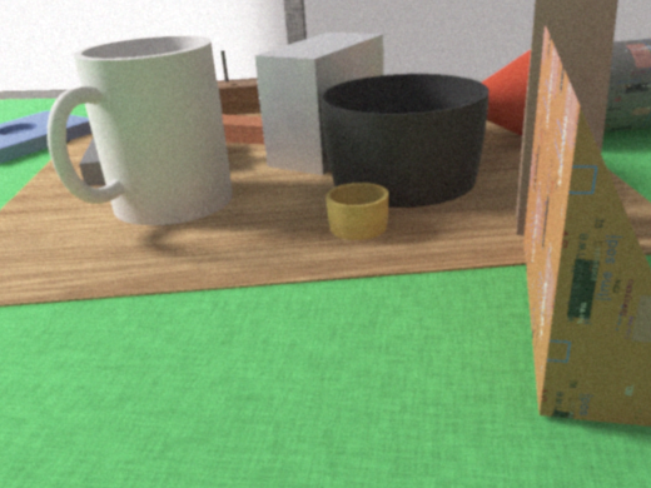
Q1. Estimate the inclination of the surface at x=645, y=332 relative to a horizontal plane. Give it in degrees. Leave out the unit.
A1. 90

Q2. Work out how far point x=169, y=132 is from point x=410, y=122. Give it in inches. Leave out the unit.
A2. 6

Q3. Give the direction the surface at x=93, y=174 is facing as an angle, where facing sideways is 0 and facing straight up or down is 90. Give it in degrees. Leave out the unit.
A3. 0

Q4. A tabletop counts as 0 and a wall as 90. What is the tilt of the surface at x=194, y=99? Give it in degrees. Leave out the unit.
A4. 90

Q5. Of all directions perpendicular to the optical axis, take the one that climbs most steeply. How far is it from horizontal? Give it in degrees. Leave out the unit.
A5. 64

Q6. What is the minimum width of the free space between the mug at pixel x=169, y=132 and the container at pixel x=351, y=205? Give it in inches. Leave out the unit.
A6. 3

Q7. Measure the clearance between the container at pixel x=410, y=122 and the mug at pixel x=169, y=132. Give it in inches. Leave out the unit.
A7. 3

